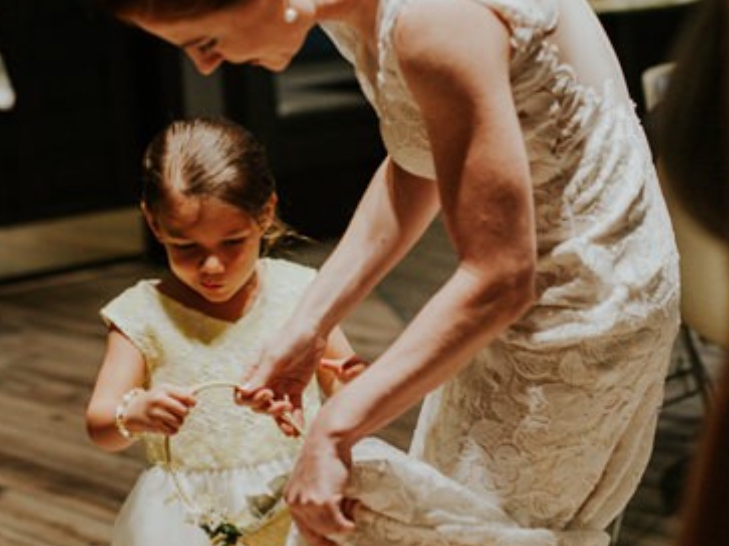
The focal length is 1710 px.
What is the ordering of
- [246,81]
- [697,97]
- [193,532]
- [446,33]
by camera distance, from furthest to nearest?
1. [246,81]
2. [193,532]
3. [446,33]
4. [697,97]

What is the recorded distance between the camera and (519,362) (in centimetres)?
211

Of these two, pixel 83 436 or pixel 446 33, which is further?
pixel 83 436

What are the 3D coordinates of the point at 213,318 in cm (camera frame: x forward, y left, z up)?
(271, 24, -7)

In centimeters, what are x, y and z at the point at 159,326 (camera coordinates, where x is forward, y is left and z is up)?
(269, 32, -8)

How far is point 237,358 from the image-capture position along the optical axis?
267cm

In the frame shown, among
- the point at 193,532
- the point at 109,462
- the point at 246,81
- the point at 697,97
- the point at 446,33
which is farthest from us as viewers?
the point at 246,81

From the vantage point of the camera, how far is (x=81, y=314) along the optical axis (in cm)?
672

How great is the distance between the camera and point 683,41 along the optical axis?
96cm

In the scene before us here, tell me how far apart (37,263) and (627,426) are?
5.80 meters

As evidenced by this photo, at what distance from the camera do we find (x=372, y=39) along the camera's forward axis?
2.06m

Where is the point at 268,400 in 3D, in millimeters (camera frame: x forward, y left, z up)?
(2335, 131, -174)

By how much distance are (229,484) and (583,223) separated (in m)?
0.81

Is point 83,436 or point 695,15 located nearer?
point 695,15

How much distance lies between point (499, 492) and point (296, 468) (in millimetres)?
273

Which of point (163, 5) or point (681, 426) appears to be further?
point (681, 426)

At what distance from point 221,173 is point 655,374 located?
29.7 inches

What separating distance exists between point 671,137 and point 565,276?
3.73ft

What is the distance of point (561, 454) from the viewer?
213 centimetres

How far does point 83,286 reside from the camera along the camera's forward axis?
7236 millimetres

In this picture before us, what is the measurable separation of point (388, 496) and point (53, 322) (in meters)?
4.71

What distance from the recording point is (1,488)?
4.59 m

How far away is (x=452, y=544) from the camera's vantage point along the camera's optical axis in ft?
6.91
